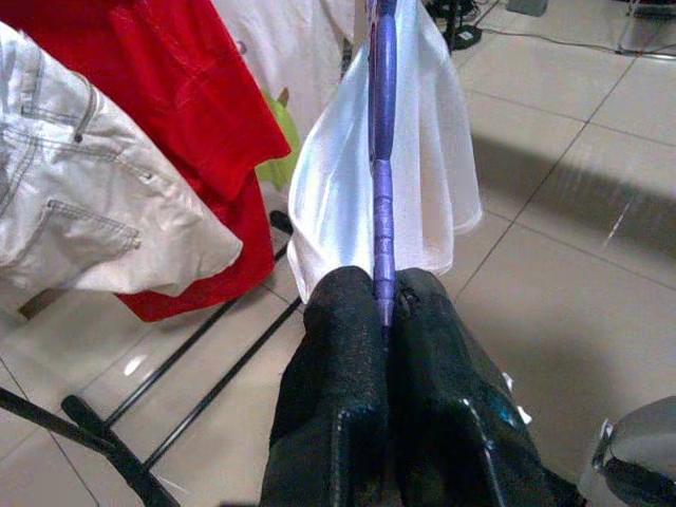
> Which of the two, pixel (128, 335) or pixel (388, 83), is further from the camera?
pixel (128, 335)
> Tell me by how much pixel (182, 278) is farther from the camera than pixel (35, 163). (Unit: millimetres) Number only.
226
> How far is pixel (182, 278) to pixel (333, 261) (millimetres)? Number only.
554
> between pixel (333, 261) and pixel (634, 465) which is further from camera
pixel (634, 465)
> distance from camera to pixel (608, 456) (millimetres)? Number only.
520
